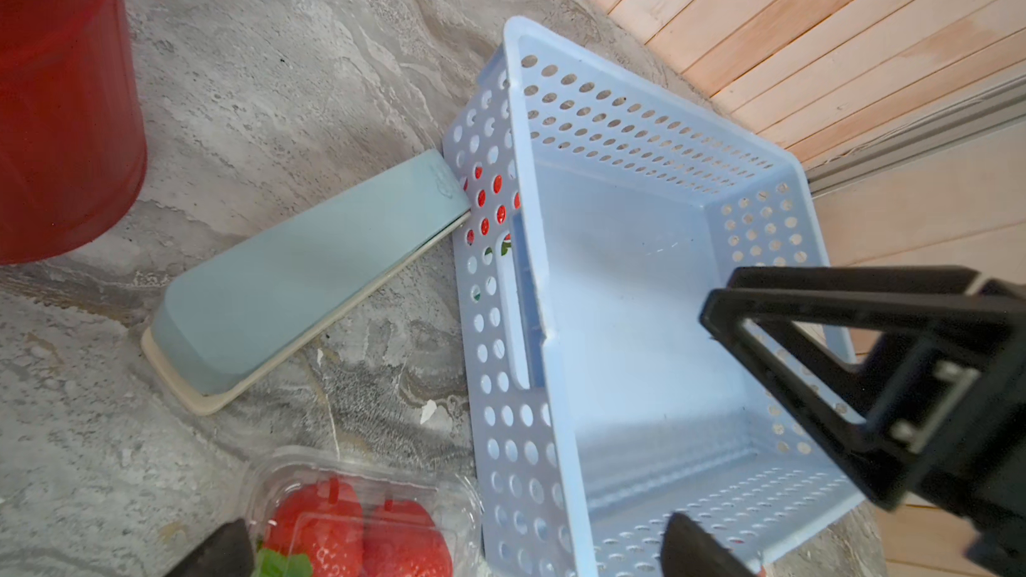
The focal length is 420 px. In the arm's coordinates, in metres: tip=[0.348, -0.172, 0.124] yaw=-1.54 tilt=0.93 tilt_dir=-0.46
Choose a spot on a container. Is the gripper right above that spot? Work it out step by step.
Container: at (629, 197)
Going straight down, the gripper lands at: (344, 498)
Gap right in the picture: about 0.235 m
Gap up in the picture: about 0.203 m
Picture right, in the arm's axes = (cos(yaw), sin(yaw)) = (cos(-1.54), sin(-1.54)) = (0.031, -1.000)
Picture up, in the arm's axes = (-sin(yaw), cos(yaw)) = (1.000, 0.031)
Move = gap right * picture right + gap up * picture up = 0.235 * (0.031, -1.000) + 0.203 * (1.000, 0.031) = (0.210, -0.229) m
Target = tip + move = (0.348, -0.172) + (0.210, -0.229) = (0.558, -0.401) m
Distance to move = sqrt(0.210^2 + (-0.229)^2) = 0.311 m
Lined up (within 0.02 m)? 0.311 >= 0.02, so no
